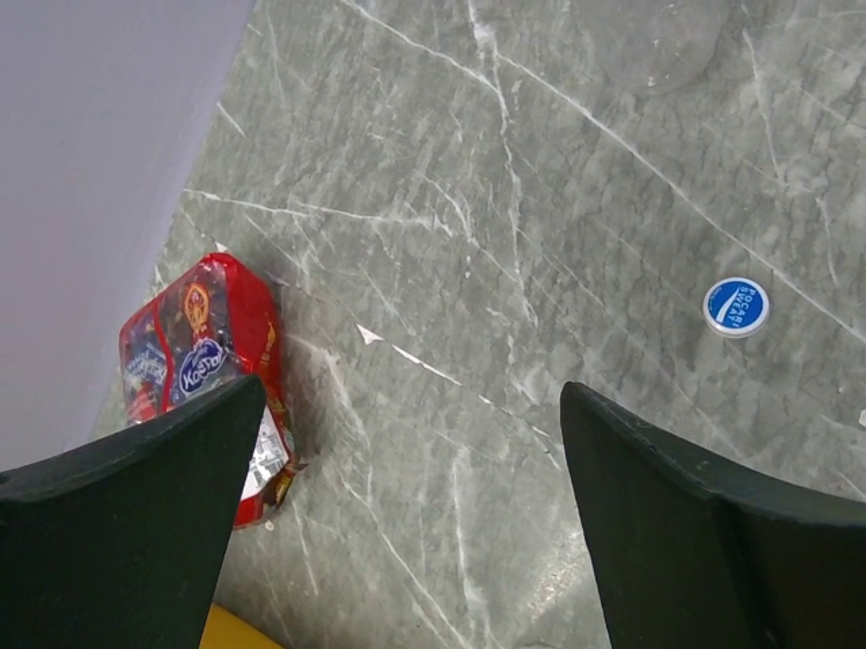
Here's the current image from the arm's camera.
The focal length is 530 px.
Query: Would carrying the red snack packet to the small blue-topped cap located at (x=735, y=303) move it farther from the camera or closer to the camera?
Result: closer
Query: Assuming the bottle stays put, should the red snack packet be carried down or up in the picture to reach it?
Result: up
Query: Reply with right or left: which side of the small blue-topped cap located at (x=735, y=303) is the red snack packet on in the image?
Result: left
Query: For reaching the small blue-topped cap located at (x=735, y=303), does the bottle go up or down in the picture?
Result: down
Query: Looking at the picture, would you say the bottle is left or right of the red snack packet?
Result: right
